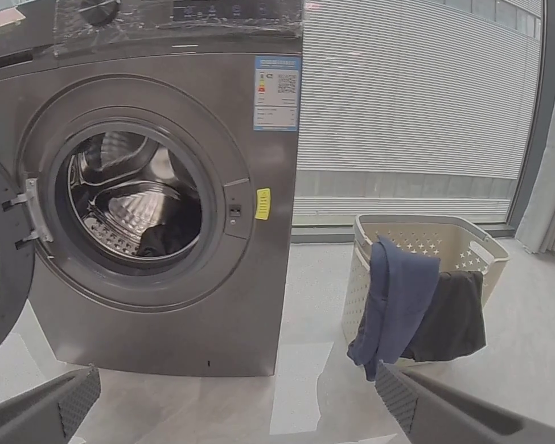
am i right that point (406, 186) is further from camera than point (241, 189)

yes

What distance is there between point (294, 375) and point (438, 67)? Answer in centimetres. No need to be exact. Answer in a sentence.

The real-world distance between point (294, 375) and point (438, 67) is approximately 137 centimeters.

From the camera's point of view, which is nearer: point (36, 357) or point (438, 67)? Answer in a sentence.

The nearer to the camera, of point (36, 357) and point (438, 67), is point (36, 357).

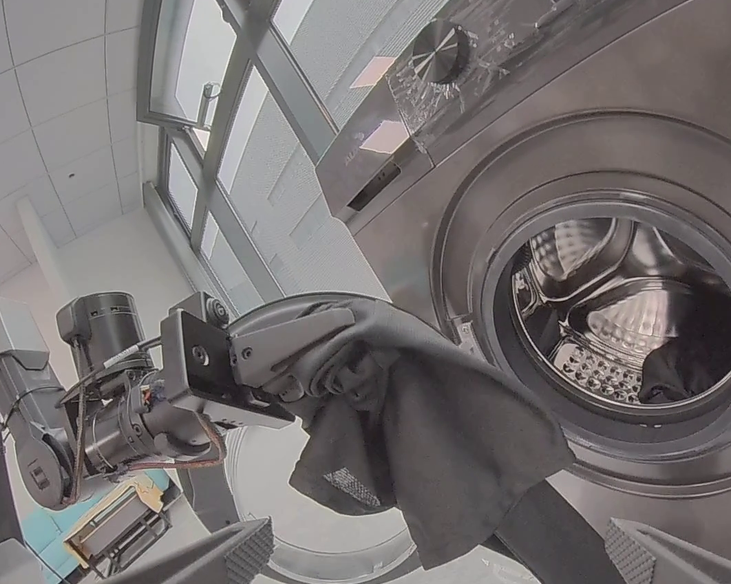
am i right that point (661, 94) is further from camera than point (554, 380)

no

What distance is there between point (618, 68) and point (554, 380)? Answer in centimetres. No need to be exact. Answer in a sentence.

The real-world distance between point (618, 68) and point (554, 380) is approximately 40 centimeters.

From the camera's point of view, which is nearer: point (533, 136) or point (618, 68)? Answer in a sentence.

The nearer to the camera, of point (533, 136) and point (618, 68), is point (618, 68).

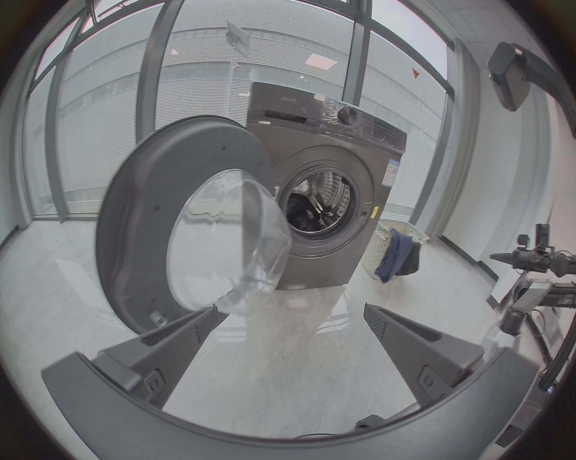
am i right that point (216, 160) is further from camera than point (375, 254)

no

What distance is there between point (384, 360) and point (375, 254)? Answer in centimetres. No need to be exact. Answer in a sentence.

The real-world distance between point (384, 360) and point (375, 254) is approximately 62 centimeters.

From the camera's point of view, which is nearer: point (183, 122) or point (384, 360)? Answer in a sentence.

The nearer to the camera, of point (183, 122) and point (384, 360), is point (183, 122).

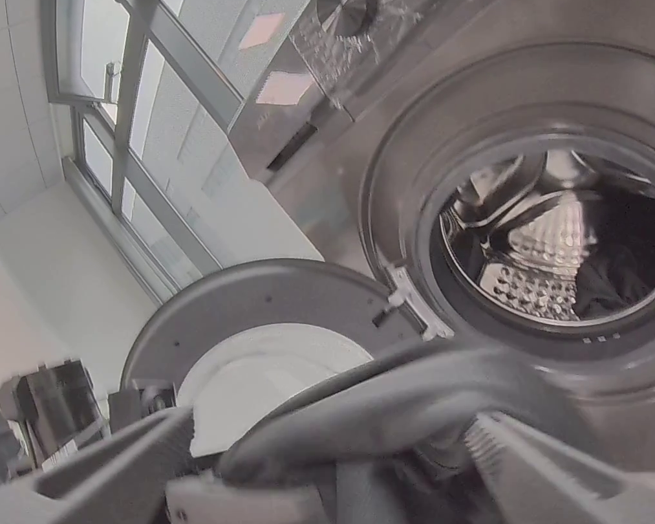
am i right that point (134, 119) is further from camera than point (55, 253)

no

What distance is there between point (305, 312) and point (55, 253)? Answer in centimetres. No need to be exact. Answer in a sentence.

The real-world distance between point (305, 312) and point (55, 253) is approximately 407 centimeters.

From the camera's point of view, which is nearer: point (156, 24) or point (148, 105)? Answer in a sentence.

The nearer to the camera, of point (156, 24) and point (148, 105), is point (156, 24).

